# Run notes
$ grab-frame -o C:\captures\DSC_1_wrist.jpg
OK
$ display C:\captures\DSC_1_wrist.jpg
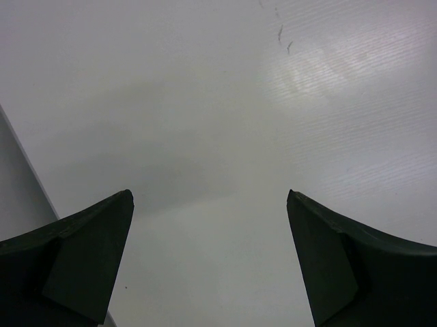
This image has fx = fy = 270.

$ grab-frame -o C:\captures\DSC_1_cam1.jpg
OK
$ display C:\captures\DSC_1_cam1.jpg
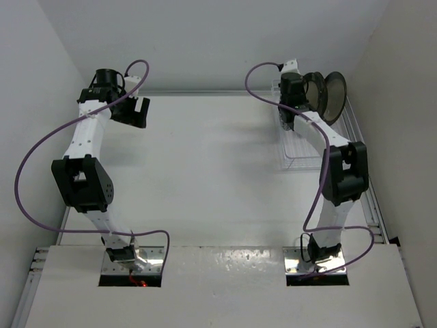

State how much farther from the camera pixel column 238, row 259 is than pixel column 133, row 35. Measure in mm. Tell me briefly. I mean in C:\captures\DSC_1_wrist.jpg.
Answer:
72 mm.
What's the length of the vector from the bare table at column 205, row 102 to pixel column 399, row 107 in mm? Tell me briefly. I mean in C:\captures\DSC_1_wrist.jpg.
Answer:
About 223 mm, straight-line.
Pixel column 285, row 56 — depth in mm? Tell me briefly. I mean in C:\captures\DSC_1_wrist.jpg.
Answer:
That's 298 mm.
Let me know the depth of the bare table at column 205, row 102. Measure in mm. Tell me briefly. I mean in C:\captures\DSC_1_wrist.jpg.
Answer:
About 316 mm from the camera.
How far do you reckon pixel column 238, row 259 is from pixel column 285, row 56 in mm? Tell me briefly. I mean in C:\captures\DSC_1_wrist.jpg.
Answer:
approx 270 mm
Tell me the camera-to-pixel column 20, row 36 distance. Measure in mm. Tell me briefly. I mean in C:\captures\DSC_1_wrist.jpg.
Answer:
306 mm or so.
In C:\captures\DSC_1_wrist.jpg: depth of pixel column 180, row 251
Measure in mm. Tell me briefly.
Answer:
Approximately 373 mm.
